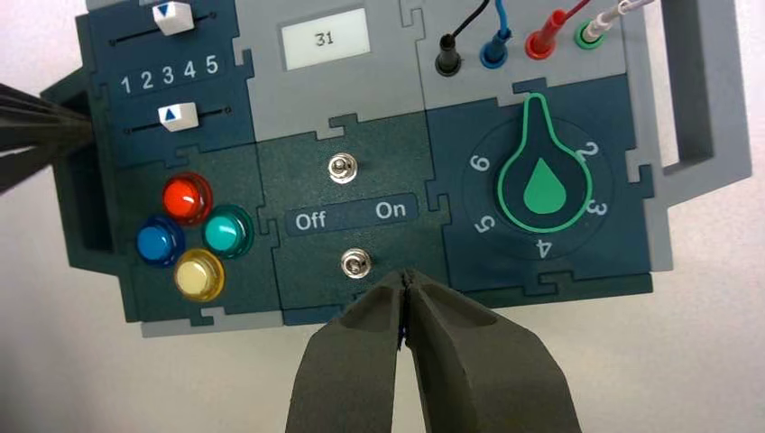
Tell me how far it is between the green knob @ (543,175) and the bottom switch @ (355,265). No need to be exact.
Approximately 107 mm.
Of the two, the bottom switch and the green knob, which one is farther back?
The bottom switch.
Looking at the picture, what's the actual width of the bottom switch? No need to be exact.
Approximately 17 mm.
